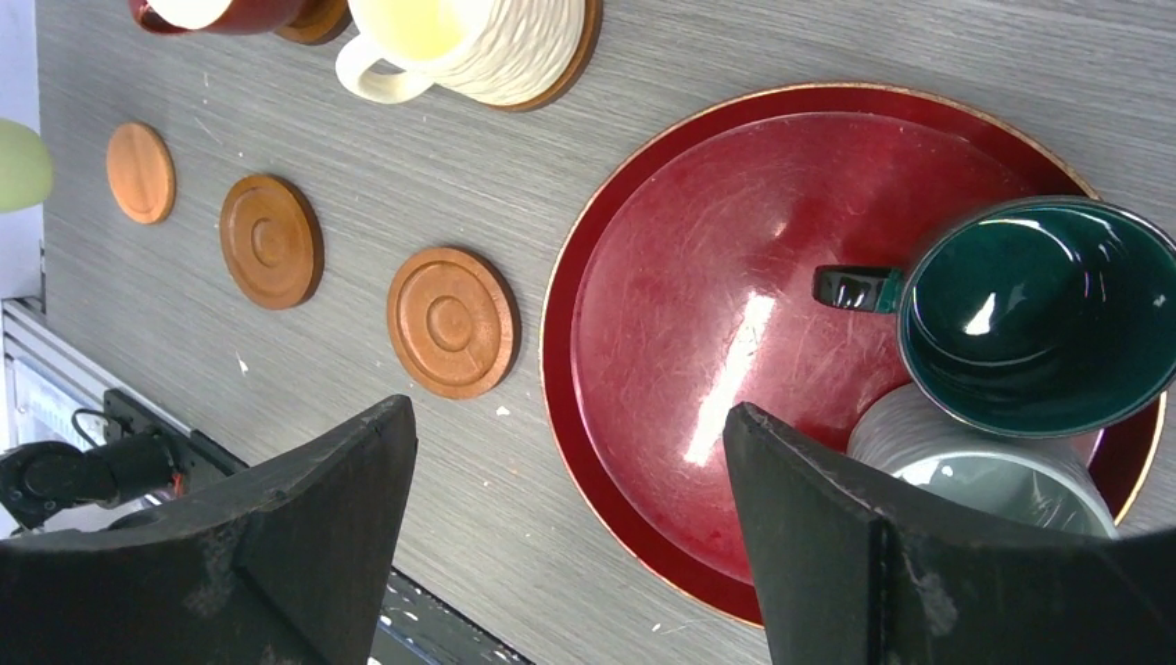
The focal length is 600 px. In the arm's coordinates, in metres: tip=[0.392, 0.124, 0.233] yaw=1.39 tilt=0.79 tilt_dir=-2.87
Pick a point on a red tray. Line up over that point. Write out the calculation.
Red tray: pixel (810, 173)
Where the gripper would land: (728, 309)
Error right in the image ~ 0.041 m
Error up in the image ~ 0.074 m
Image right, in the arm's axes = (cos(yaw), sin(yaw)) = (cos(1.39), sin(1.39)) = (0.180, 0.984)
Image up, in the arm's axes = (-sin(yaw), cos(yaw)) = (-0.984, 0.180)
Move = error right * image right + error up * image up = 0.041 * (0.180, 0.984) + 0.074 * (-0.984, 0.180) = (-0.065, 0.054) m
New position = tip + move = (0.392, 0.124) + (-0.065, 0.054) = (0.327, 0.178) m
Distance to move = sqrt((-0.065)**2 + 0.054**2) = 0.085 m
Lined up before moving (within 0.02 m)? 0.085 >= 0.02, so no
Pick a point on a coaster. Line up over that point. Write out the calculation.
Coaster: pixel (451, 298)
Where the gripper would land: (728, 309)
Error right in the image ~ -0.192 m
Error up in the image ~ -0.002 m
Image right, in the arm's axes = (cos(yaw), sin(yaw)) = (cos(1.39), sin(1.39)) = (0.180, 0.984)
Image up, in the arm's axes = (-sin(yaw), cos(yaw)) = (-0.984, 0.180)
Move = error right * image right + error up * image up = -0.192 * (0.180, 0.984) + (-0.002) * (-0.984, 0.180) = (-0.033, -0.189) m
New position = tip + move = (0.392, 0.124) + (-0.033, -0.189) = (0.359, -0.065) m
Distance to move = sqrt((-0.033)**2 + (-0.189)**2) = 0.192 m
Lined up before moving (within 0.02 m)? 0.192 >= 0.02, so no
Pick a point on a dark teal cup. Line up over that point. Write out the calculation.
Dark teal cup: pixel (1031, 304)
Where the gripper would land: (728, 309)
Error right in the image ~ 0.142 m
Error up in the image ~ 0.011 m
Image right, in the arm's axes = (cos(yaw), sin(yaw)) = (cos(1.39), sin(1.39)) = (0.180, 0.984)
Image up, in the arm's axes = (-sin(yaw), cos(yaw)) = (-0.984, 0.180)
Move = error right * image right + error up * image up = 0.142 * (0.180, 0.984) + 0.011 * (-0.984, 0.180) = (0.015, 0.142) m
New position = tip + move = (0.392, 0.124) + (0.015, 0.142) = (0.407, 0.266) m
Distance to move = sqrt(0.015**2 + 0.142**2) = 0.143 m
Lined up before moving (within 0.02 m)? 0.143 >= 0.02, so no
